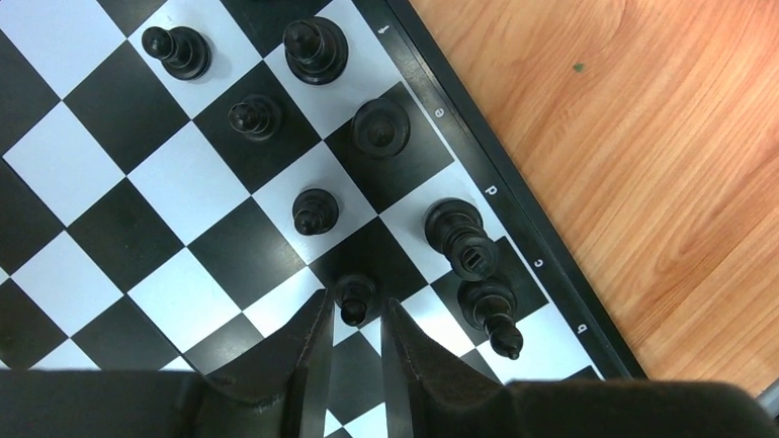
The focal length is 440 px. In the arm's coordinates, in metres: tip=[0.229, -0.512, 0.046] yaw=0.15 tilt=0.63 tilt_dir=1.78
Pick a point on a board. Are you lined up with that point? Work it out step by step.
Board: pixel (118, 258)
Where the gripper would land if it went straight down: (355, 301)
Offset right in the image: about -0.089 m
Offset up in the image: about 0.009 m
Image right, in the arm's axes = (cos(yaw), sin(yaw)) = (cos(0.15), sin(0.15)) = (0.989, 0.149)
Image up, in the arm's axes = (-sin(yaw), cos(yaw)) = (-0.149, 0.989)
Move = offset right * image right + offset up * image up = -0.089 * (0.989, 0.149) + 0.009 * (-0.149, 0.989) = (-0.089, -0.004) m
New position = tip + move = (0.229, -0.512) + (-0.089, -0.004) = (0.140, -0.516) m
Distance to move = sqrt((-0.089)^2 + (-0.004)^2) = 0.089 m
Lined up (within 0.02 m)? 0.089 >= 0.02, so no
